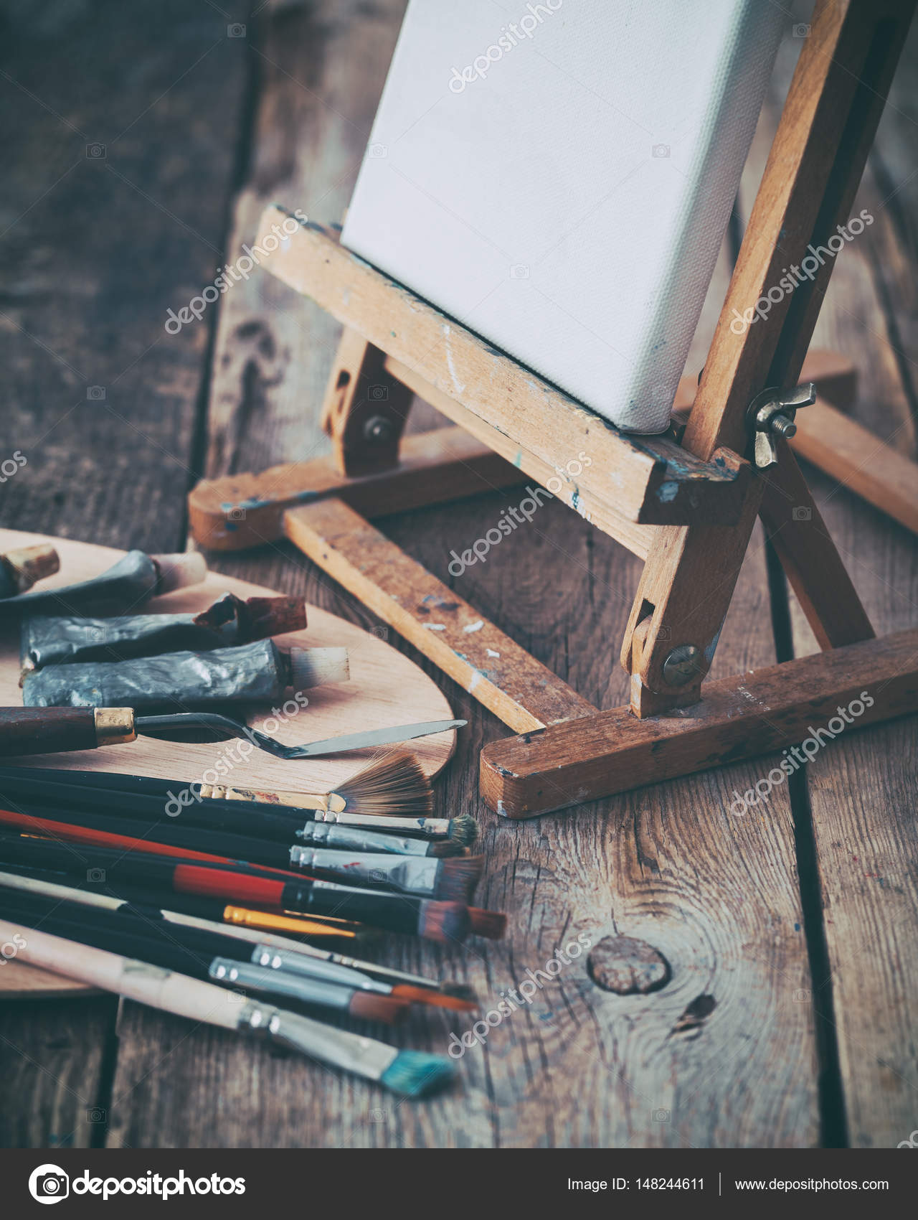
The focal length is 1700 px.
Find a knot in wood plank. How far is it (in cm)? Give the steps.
Position in the image: (628, 967)
Endpoints: (588, 958), (670, 975)
Span in the image = √((670 − 588)² + (975 − 958)²) = 84 px
Physical span ≈ 2.7 cm
Distance = focal length × physical span ÷ span in the image = 1700 × 2.7 ÷ 84 = 54.6 cm
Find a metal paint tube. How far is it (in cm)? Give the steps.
Position in the image: (156, 632)
Endpoints: (20, 646), (305, 615)
Span in the image = √((305 − 20)² + (646 − 615)²) = 287 px
Physical span ≈ 10.5 cm
Distance = focal length × physical span ÷ span in the image = 1700 × 10.5 ÷ 287 = 62.2 cm
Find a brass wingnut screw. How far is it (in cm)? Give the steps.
Position in the image: (775, 418)
Endpoints: (755, 461), (807, 382)
Span in the image = √((807 − 755)² + (461 − 382)²) = 95 px
Physical span ≈ 3.1 cm
Distance = focal length × physical span ÷ span in the image = 1700 × 3.1 ÷ 95 = 55.5 cm
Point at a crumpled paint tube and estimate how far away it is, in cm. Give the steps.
Position in the image: (186, 679)
Endpoints: (22, 691), (346, 664)
Span in the image = √((346 − 22)² + (691 − 664)²) = 325 px
Physical span ≈ 11.5 cm
Distance = focal length × physical span ÷ span in the image = 1700 × 11.5 ÷ 325 = 60.2 cm
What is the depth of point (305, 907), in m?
0.52
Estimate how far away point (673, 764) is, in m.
0.60
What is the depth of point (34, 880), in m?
0.52
